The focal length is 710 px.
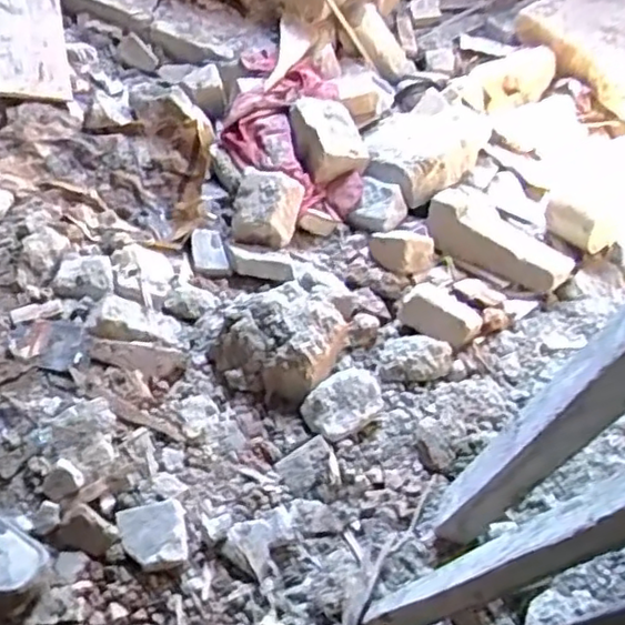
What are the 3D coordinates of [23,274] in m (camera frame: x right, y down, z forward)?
(-0.430, -0.055, 1.050)

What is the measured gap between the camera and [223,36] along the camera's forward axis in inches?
59.17

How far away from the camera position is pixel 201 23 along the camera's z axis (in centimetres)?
151.5

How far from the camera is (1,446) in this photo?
2.841 feet

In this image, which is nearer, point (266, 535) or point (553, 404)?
point (553, 404)

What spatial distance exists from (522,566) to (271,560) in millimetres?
392

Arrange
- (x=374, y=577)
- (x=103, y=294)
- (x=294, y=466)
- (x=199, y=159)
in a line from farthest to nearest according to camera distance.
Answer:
(x=199, y=159), (x=103, y=294), (x=294, y=466), (x=374, y=577)

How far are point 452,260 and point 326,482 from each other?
53.7cm

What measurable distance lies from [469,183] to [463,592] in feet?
3.036

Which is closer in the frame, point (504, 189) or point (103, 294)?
point (103, 294)

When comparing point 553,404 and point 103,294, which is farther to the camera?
point 103,294

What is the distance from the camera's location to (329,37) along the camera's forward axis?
5.079 ft

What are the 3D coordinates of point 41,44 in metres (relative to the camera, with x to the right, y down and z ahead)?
(-0.518, -0.509, 1.369)

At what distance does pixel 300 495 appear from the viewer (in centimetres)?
89.5

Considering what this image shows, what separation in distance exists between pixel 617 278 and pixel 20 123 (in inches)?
42.33

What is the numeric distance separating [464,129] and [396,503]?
2.803 ft

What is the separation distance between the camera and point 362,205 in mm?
1295

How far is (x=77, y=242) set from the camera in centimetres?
112.5

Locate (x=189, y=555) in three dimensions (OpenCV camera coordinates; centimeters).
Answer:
(-14.5, 28.6, 82.2)

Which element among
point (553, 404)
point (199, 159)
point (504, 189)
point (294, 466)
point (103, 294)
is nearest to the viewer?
point (553, 404)

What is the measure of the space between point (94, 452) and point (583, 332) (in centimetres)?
76.9

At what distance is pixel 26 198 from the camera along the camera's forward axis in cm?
117.4

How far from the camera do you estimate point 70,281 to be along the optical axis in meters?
1.054
